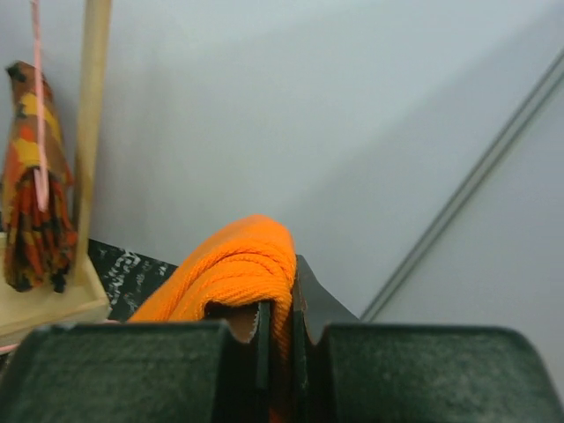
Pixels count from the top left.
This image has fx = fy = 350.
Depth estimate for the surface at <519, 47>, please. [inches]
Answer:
22.5 in from the camera.
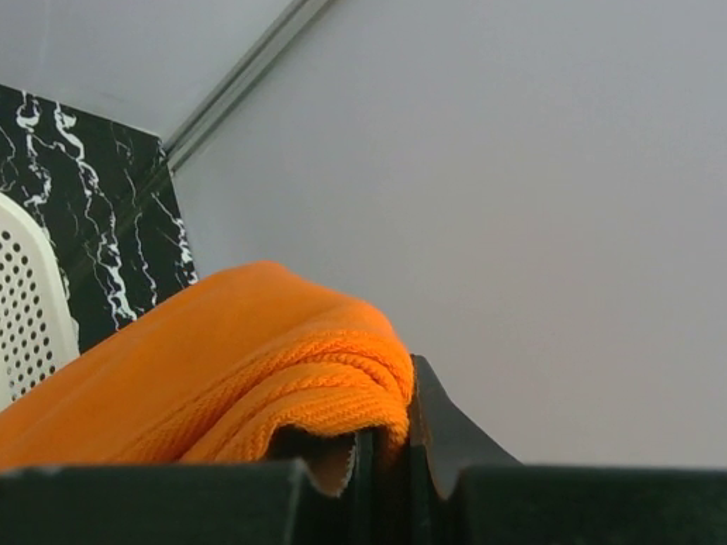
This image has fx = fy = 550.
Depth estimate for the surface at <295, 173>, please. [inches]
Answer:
24.1 in from the camera.
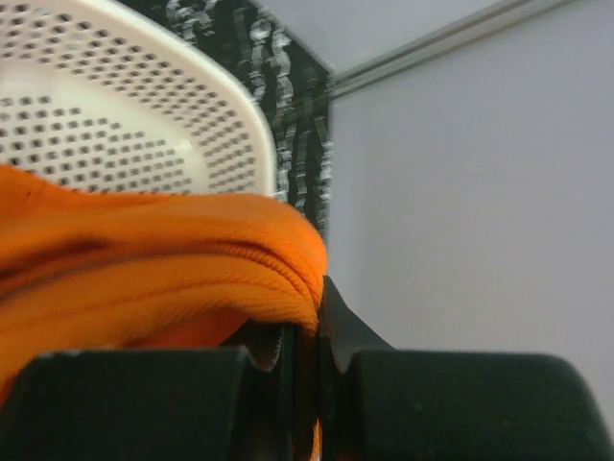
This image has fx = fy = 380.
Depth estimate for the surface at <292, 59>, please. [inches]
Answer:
21.2 in from the camera.
